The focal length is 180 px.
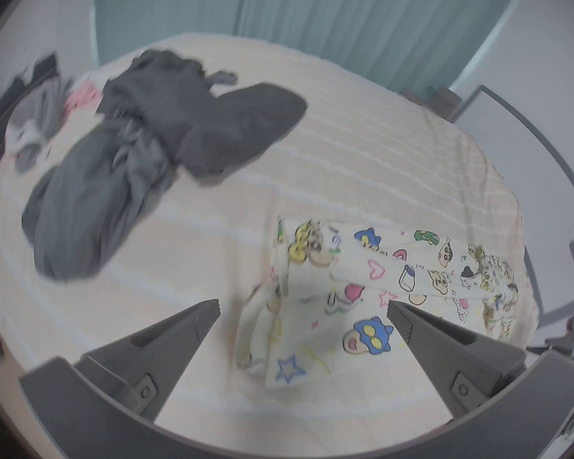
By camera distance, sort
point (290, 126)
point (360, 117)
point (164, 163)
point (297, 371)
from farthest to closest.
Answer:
1. point (360, 117)
2. point (290, 126)
3. point (164, 163)
4. point (297, 371)

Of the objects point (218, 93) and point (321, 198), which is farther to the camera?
point (218, 93)

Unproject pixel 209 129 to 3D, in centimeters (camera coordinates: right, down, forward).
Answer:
(-8.5, -10.6, 16.7)

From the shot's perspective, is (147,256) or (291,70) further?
(291,70)

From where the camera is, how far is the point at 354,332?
15.4 cm

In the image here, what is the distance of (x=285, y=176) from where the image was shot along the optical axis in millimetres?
238

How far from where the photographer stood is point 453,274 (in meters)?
0.213

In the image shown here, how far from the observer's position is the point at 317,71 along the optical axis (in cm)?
56.9

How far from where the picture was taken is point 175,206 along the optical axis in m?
0.184

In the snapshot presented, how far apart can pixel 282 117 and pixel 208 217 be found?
21.7 cm

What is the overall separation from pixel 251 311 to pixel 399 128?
0.665 m

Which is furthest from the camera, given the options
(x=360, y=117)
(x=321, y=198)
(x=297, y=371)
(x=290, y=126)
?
(x=360, y=117)

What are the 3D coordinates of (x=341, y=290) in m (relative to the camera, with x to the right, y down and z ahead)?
(0.053, 0.061, 0.166)

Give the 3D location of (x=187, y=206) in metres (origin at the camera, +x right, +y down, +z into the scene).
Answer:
(-0.113, -0.025, 0.188)

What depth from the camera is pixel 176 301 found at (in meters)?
0.144

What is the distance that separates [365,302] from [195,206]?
211mm

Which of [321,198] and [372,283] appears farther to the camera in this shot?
[321,198]

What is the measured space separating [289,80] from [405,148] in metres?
0.402

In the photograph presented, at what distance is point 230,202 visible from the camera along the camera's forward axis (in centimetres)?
20.2

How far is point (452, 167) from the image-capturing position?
1.470 ft

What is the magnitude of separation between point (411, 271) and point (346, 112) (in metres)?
0.435

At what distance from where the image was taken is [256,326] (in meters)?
0.150

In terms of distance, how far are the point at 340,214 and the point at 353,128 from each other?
0.896 feet
